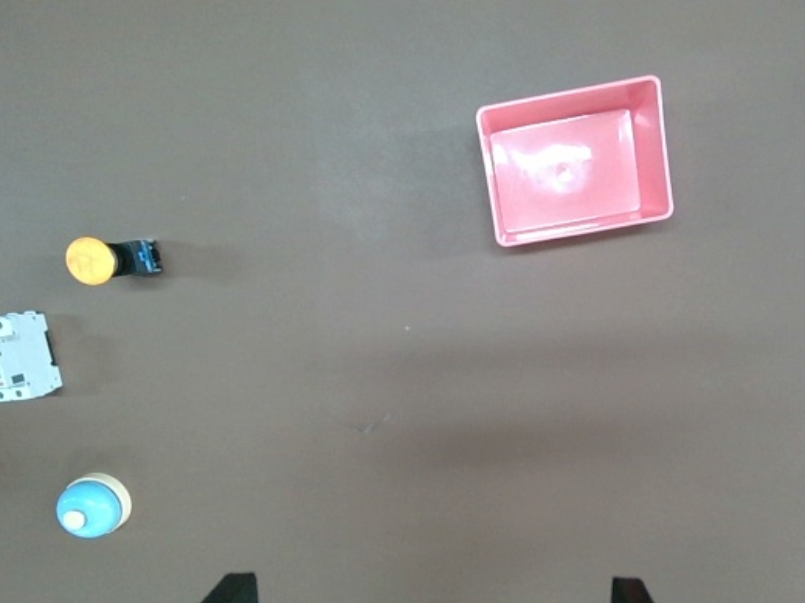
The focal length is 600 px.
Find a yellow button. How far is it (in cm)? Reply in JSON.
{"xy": [92, 262], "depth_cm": 49.1}
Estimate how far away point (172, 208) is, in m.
0.555
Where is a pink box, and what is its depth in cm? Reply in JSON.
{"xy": [574, 158], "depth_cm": 53.7}
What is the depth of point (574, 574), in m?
0.630
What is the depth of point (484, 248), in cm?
55.8
